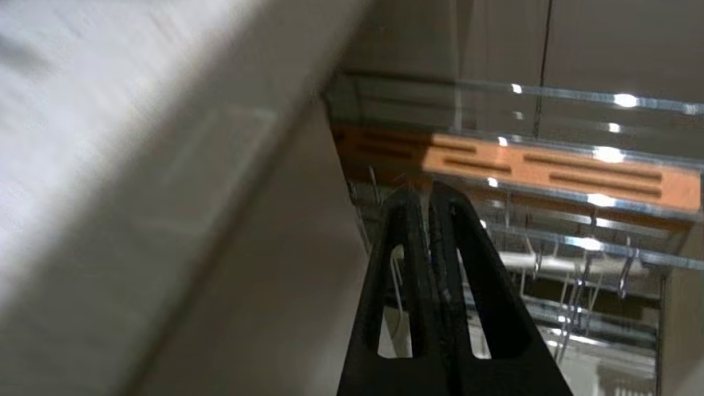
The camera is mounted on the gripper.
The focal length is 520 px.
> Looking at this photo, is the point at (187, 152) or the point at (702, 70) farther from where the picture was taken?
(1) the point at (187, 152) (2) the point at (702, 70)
(2)
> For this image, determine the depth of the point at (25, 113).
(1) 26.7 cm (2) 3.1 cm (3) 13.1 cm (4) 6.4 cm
(3)
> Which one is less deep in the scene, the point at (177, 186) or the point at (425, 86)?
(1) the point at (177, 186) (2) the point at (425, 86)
(1)
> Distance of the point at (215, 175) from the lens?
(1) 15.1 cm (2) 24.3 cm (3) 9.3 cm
(1)
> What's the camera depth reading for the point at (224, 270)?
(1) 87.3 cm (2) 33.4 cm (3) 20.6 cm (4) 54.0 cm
(3)
